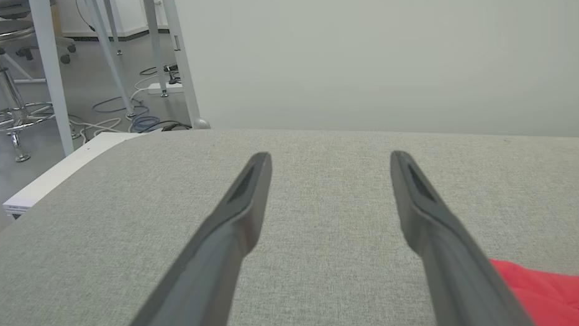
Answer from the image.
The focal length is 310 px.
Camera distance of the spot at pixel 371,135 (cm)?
The spot at pixel 371,135 sits about 47.2 centimetres away.

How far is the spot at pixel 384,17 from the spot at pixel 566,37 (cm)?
36.1 centimetres

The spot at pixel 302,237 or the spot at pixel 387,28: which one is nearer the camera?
The spot at pixel 302,237, it seems.

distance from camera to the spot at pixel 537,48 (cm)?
Looks like 53.7 centimetres.

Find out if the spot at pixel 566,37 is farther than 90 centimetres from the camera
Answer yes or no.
no

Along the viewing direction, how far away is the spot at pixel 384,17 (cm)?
It's roughly 57.1 centimetres from the lens.

